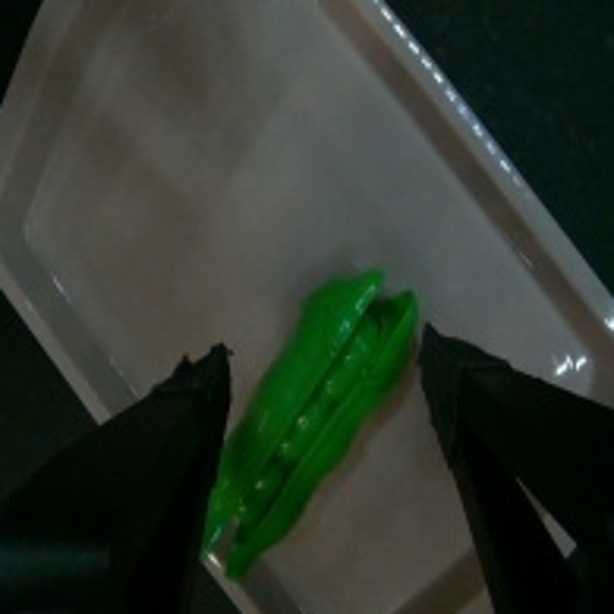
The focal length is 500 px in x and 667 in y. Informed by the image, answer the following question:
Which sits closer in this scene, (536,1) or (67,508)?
(67,508)

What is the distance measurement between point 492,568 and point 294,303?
91mm

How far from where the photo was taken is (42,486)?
0.259ft

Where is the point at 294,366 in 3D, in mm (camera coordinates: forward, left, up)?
(156, 4, -14)

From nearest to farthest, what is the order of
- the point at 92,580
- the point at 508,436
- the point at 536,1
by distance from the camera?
the point at 92,580 → the point at 508,436 → the point at 536,1

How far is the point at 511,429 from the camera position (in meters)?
0.096

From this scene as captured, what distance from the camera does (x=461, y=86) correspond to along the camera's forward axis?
0.154 metres

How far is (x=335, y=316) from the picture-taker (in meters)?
0.153

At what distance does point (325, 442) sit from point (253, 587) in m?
0.064

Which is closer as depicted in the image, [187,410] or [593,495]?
[593,495]

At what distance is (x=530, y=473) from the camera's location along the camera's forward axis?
90 mm

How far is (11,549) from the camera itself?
7.1 centimetres

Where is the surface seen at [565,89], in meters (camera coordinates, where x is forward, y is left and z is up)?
(0.149, -0.078, 0.049)

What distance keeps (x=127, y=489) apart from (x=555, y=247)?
13.0 cm

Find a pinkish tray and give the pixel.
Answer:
(118, 187)

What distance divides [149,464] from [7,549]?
0.075ft

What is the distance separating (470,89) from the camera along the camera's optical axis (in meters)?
0.154

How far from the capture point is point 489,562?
0.110m
